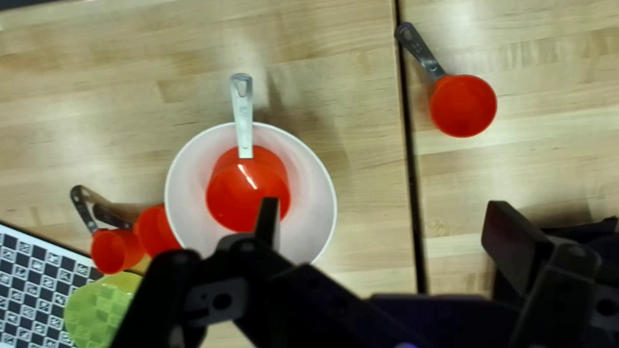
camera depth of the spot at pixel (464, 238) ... 18 inches.
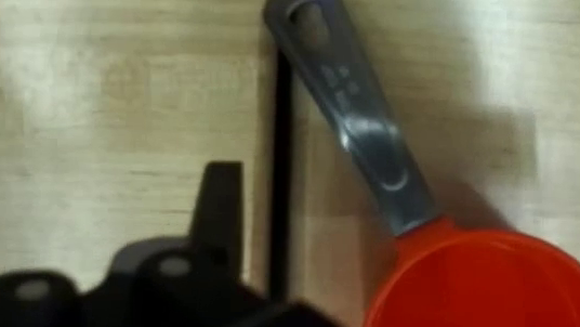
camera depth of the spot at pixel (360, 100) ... 8 inches.
